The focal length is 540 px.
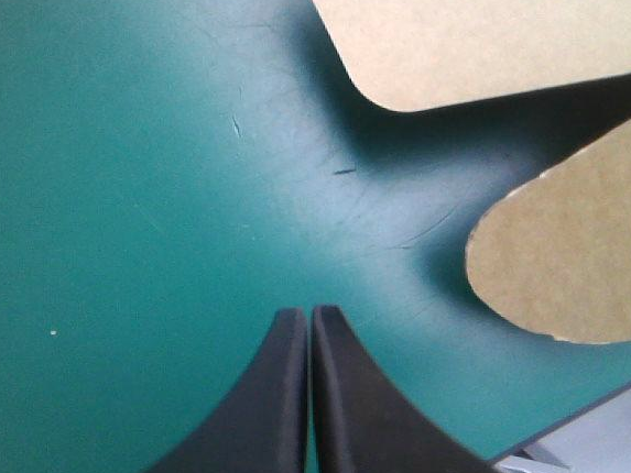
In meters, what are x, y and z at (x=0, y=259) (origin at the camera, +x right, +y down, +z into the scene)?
(-0.135, 0.010, 0.234)

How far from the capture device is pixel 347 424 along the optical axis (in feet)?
0.246

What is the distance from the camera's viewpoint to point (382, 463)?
65 millimetres

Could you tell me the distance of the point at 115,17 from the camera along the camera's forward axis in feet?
0.776

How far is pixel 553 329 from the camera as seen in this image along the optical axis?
0.651ft

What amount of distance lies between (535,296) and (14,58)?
0.237m

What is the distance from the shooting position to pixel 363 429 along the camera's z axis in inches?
2.90

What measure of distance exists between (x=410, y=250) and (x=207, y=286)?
86 millimetres

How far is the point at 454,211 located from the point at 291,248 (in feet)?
0.229

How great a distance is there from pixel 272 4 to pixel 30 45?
109 millimetres

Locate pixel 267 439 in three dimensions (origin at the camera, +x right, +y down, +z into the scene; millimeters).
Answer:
(-6, 26, 71)

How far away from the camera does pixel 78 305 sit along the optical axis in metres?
0.232

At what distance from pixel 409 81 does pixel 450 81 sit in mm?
13

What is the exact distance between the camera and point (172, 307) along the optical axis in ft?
0.757

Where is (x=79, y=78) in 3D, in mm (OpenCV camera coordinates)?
(-104, -70, 236)

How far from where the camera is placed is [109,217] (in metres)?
0.233

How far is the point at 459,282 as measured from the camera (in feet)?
0.747
